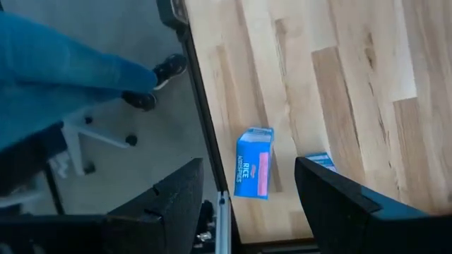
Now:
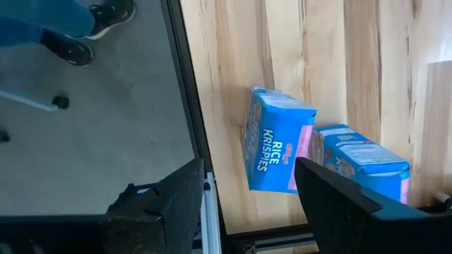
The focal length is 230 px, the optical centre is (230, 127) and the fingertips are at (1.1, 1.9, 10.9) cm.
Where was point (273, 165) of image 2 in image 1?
[245, 178]
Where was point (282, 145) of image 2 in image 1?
[249, 165]
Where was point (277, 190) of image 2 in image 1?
[251, 196]
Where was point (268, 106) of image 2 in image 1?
[239, 141]
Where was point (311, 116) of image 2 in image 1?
[267, 146]
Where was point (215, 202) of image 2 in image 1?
[228, 214]
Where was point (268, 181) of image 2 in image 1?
[244, 189]
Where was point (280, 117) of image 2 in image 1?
[246, 147]
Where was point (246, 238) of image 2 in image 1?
[257, 247]
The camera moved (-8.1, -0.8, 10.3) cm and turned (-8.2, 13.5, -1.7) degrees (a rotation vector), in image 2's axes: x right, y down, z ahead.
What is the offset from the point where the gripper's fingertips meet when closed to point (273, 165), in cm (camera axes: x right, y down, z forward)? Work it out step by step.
Same point in image 1: (245, 178)
Lens distortion: small
Corrected for the turn = (245, 178) rotated by (8.2, -13.5, 1.7) degrees = (190, 144)
Disparity in x = 190 - 273 = -83 px
Pixels from centre = 190 - 230 = -40 px
Depth = (focal length × move right - pixels from centre × move ahead) / disparity = (230 × (-8.1) - (-40) × 10.3) / (-83) = (-1863 - (-412)) / (-83) = -1451 / (-83) = 17.5 cm
Right of the camera = (x - centre x) × depth / focal length = (273 - 230) × 17.5 / 230 = 3.3 cm
Down from the camera = (y - centre y) × depth / focal length = (165 - 127) × 17.5 / 230 = 2.9 cm
From the fingertips = (right, down, depth) - fingertips = (3.3, 2.9, 17.5) - (1.1, 1.9, 10.9) = (2.2, 1.0, 6.6) cm
Would the fingertips close on that exact spot? no
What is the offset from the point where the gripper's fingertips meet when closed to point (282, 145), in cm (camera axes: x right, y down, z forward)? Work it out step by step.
Same point in image 1: (249, 165)
Lens distortion: small
Corrected for the turn = (249, 165) rotated by (8.2, -13.5, 1.7) degrees = (194, 132)
Disparity in x = 194 - 282 = -88 px
Pixels from centre = 194 - 230 = -36 px
Depth = (focal length × move right - pixels from centre × move ahead) / disparity = (230 × (-8.1) - (-36) × 10.3) / (-88) = (-1863 - (-370.8)) / (-88) = -1492.2 / (-88) = 17.0 cm
Right of the camera = (x - centre x) × depth / focal length = (282 - 230) × 17.0 / 230 = 3.8 cm
Down from the camera = (y - centre y) × depth / focal length = (145 - 127) × 17.0 / 230 = 1.3 cm
From the fingertips = (right, down, depth) - fingertips = (3.8, 1.3, 17.0) - (1.1, 1.9, 10.9) = (2.7, -0.6, 6.1) cm
Would the fingertips close on that exact spot? no
